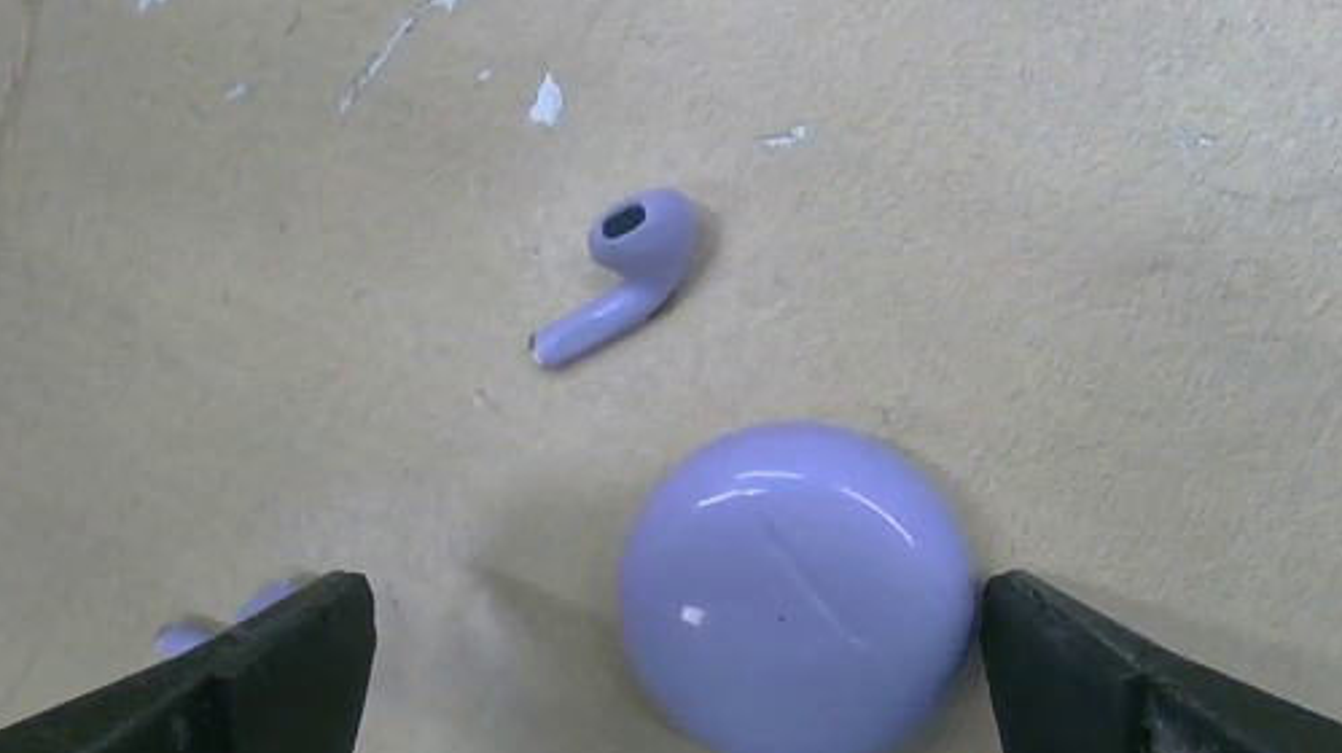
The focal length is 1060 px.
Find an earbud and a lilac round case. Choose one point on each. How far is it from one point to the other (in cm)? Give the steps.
Earbud: pixel (646, 240), depth ≈ 14.4 cm
Lilac round case: pixel (794, 566), depth ≈ 14.1 cm
Offset in the image plane ≈ 4.8 cm
Depth offset = 14.4 − 14.1 = 0.3 cm
Distance = √(offset in the image plane² + depth offset²) = √(4.8² + 0.3²) = 4.8 cm
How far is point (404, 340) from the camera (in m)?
0.17
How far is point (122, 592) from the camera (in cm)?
18.7
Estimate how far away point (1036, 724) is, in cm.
12.8
